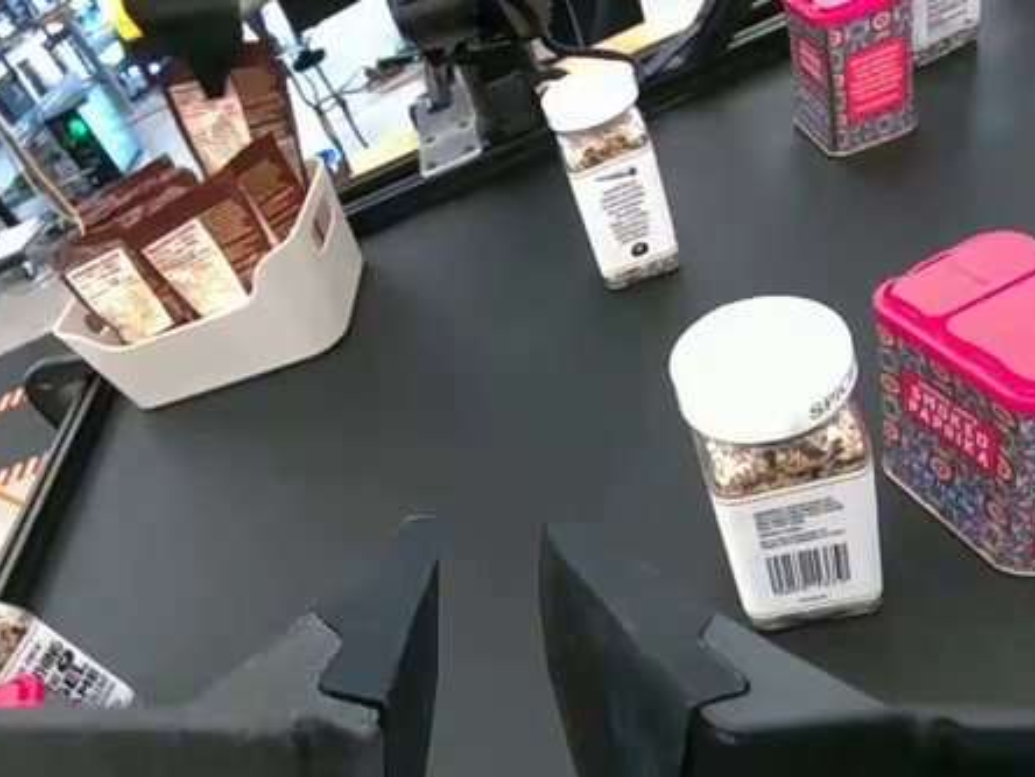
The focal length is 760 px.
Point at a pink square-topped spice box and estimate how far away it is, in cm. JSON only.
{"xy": [1019, 334], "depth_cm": 19.6}
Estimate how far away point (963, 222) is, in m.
0.345
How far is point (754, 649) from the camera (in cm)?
6.6
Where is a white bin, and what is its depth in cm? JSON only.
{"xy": [243, 341], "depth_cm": 49.3}
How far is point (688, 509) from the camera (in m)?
0.300
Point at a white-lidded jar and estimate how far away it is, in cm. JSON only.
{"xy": [761, 358], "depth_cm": 19.7}
